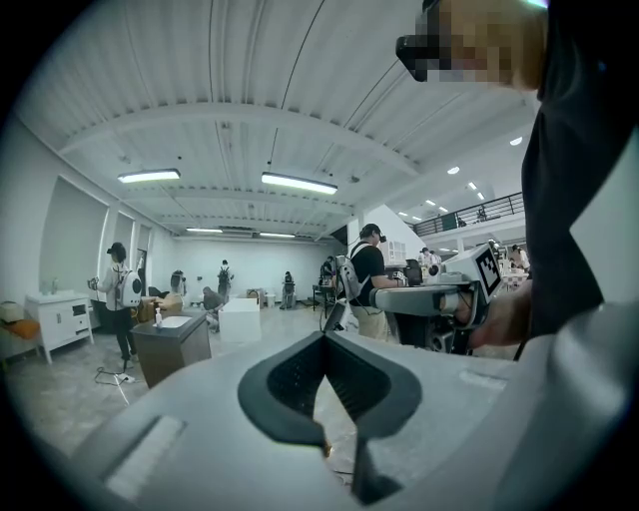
Q1. How much extra depth does point [324, 223] have over point [210, 302]?
A1. 191cm.

Q2. Could you estimate how far point [314, 279] is from the camera?
A2. The camera is 584cm from point [314, 279].

Q3. Which is farther from the spot the photo was taken from, point [334, 205] or point [378, 136]?
A3. point [334, 205]

Q4. Distance between point [314, 279] and point [334, 205] please
A4. About 323cm.

Q5. Which has more distance from the camera: point [236, 278] or point [356, 227]?
A5. Point [236, 278], it's more distant.

Q6. Find the real distance, not the image one, between point [356, 227] and point [210, 302].
A6. Around 419cm.

Q7. Give an estimate of the distance between point [324, 223] and point [378, 136].
A7. I get 340cm.

